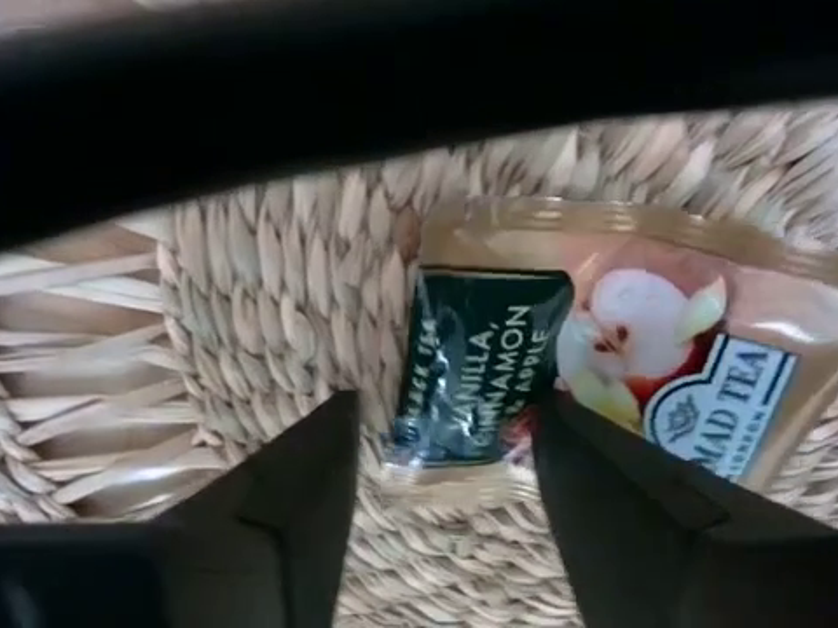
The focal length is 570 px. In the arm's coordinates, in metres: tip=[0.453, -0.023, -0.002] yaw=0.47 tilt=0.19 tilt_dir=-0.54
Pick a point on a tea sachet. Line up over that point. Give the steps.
Tea sachet: at (624, 356)
Going straight down, the gripper lands at: (450, 418)
Offset right in the image ≈ 0.030 m
Offset up in the image ≈ 0.015 m
Image right, in the arm's axes = (cos(yaw), sin(yaw)) = (cos(0.47), sin(0.47)) = (0.892, 0.453)
Image up, in the arm's axes = (-sin(yaw), cos(yaw)) = (-0.453, 0.892)
Move = offset right * image right + offset up * image up = 0.030 * (0.892, 0.453) + 0.015 * (-0.453, 0.892) = (0.020, 0.027) m
New position = tip + move = (0.453, -0.023) + (0.020, 0.027) = (0.473, 0.004) m
Length of the move = sqrt(0.020^2 + 0.027^2) = 0.034 m
Lined up before the move (within 0.02 m)? 0.034 >= 0.02, so no
